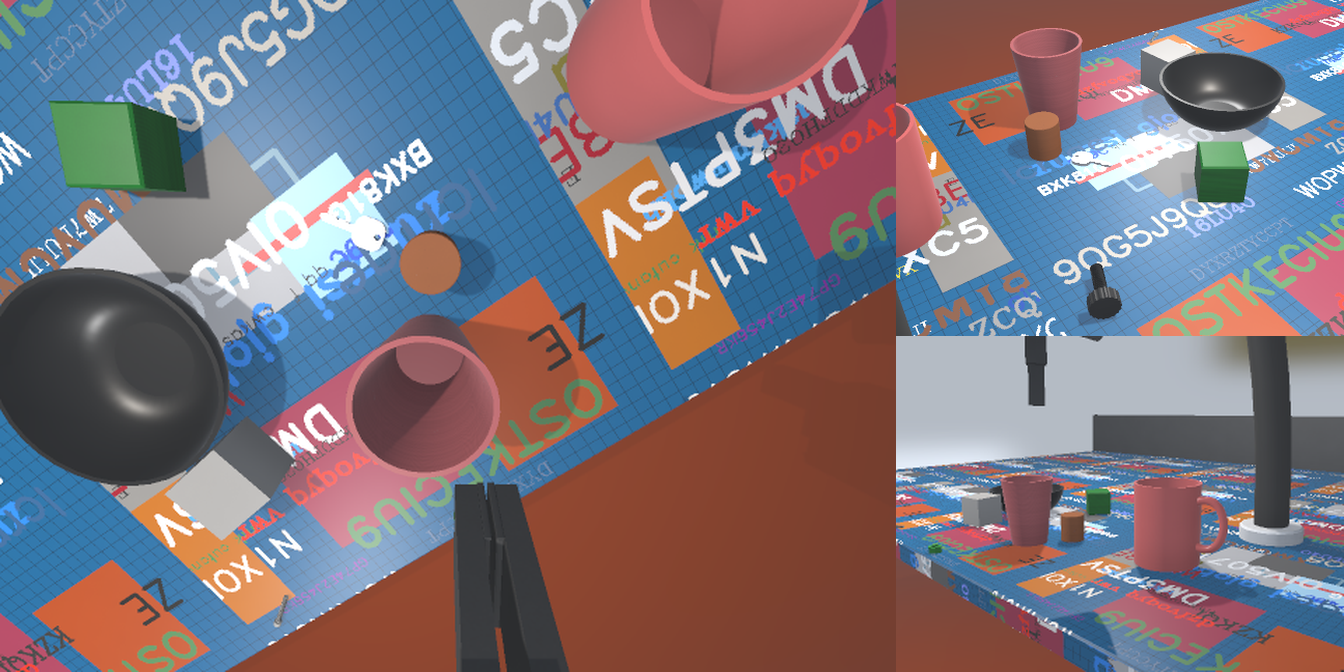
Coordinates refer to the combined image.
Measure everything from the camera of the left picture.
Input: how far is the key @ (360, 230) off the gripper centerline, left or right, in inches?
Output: About 2.4 in left.
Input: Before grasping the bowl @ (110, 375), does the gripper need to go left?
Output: yes
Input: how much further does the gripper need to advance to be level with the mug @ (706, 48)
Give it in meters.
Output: That'd be 0.182 m.
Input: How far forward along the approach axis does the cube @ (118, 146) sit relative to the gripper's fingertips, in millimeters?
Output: 148 mm from the fingertips.
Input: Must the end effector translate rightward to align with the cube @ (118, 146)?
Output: no
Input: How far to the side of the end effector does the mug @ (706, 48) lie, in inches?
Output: It comes to 5.4 in right.
